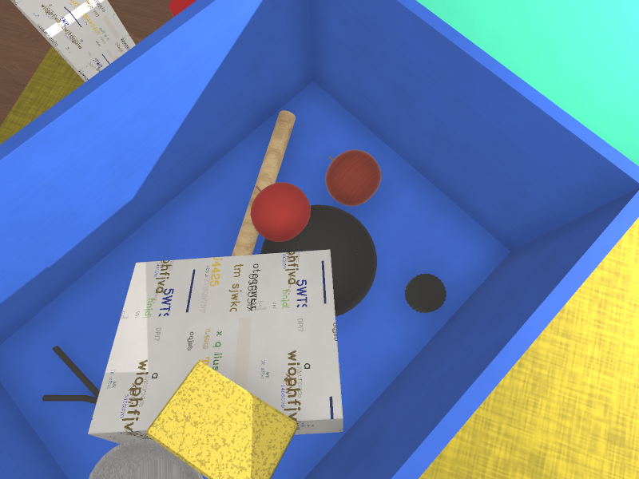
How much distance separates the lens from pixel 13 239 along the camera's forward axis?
377mm

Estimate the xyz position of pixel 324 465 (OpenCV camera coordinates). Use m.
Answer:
(0.006, 0.242, 0.408)

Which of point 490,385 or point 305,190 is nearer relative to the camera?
point 490,385

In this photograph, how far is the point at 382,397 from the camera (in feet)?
1.44

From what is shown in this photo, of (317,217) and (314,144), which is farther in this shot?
(314,144)

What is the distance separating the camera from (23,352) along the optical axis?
478mm

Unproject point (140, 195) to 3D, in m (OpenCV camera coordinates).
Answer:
(-0.222, -0.054, 0.474)

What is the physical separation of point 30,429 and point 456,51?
61.7 centimetres

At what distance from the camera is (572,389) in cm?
46.3

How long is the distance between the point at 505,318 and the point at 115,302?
0.46 m

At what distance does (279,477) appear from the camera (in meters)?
0.44

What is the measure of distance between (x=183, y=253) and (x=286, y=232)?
0.17m

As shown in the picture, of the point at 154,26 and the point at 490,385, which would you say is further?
the point at 154,26

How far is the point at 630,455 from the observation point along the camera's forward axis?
0.44 m

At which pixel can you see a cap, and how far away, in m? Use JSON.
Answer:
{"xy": [425, 293], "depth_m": 0.473}

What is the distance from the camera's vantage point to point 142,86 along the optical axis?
1.177ft

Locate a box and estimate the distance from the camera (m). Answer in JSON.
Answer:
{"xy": [228, 331], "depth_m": 0.353}

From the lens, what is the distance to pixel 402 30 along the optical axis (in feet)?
1.21

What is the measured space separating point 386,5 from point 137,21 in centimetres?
137.5

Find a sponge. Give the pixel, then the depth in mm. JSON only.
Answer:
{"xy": [222, 428], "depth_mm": 284}
